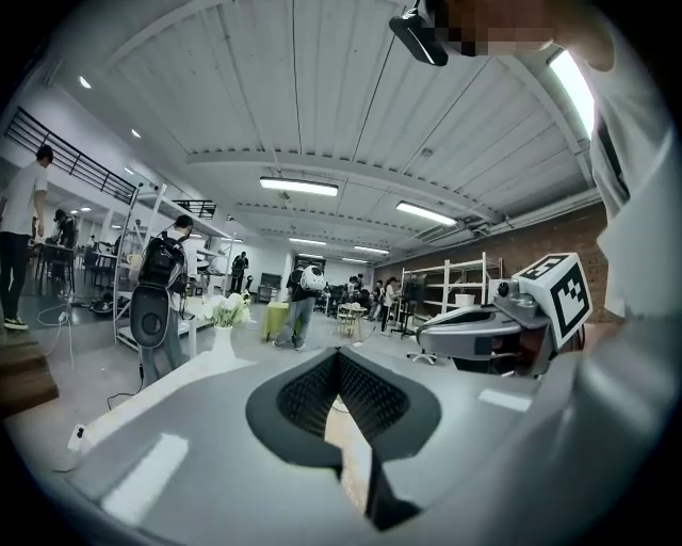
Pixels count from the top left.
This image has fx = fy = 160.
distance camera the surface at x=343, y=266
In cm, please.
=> Estimated at 550.9cm.
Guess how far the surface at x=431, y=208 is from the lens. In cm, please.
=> Its depth is about 286.6cm.
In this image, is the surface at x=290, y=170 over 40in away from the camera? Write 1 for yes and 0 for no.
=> 1
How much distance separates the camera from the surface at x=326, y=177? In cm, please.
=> The surface at x=326, y=177 sits about 244.9cm away.
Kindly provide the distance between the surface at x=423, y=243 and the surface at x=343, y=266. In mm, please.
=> Somewhere around 2713mm.
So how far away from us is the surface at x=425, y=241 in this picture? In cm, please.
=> Somewhere near 413.4cm.
